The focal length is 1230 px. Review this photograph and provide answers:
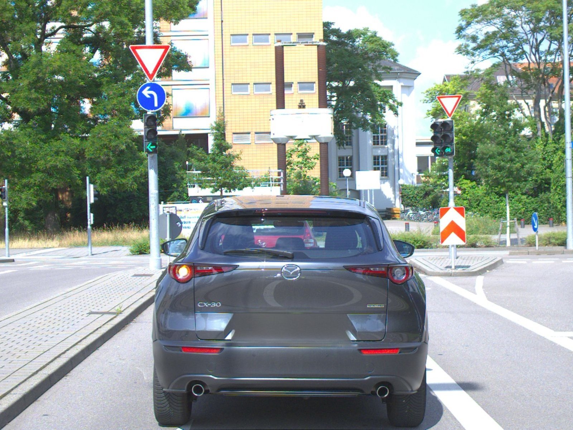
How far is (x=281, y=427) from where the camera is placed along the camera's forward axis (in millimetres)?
7681

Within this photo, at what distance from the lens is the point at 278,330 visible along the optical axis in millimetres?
7530

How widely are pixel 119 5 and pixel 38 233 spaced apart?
12.8 metres

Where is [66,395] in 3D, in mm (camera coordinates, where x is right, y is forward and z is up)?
(-1691, 9439, -1380)

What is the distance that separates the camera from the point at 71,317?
14505 mm

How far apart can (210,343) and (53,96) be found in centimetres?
5611

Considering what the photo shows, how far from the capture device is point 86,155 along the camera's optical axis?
63.3 meters

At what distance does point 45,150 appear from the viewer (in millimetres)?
62024

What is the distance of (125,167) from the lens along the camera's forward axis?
64.5 metres

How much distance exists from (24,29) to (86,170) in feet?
25.7

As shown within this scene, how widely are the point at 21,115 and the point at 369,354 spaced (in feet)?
226

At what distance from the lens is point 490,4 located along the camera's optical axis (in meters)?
79.6

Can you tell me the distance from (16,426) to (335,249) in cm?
240

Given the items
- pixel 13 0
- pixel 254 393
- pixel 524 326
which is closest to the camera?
pixel 254 393

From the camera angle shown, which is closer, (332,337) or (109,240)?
(332,337)

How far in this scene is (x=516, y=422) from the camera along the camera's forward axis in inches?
333

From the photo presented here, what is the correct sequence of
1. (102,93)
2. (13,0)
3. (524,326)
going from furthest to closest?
(102,93) > (13,0) > (524,326)

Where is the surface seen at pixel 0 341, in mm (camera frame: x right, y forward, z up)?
(-2788, 11955, -1227)

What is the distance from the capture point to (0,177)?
205ft

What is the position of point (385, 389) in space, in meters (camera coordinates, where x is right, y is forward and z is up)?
(0.59, 7.24, -1.02)

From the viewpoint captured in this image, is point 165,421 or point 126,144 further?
point 126,144

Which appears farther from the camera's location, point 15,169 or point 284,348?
point 15,169

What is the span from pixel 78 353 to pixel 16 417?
9.76ft
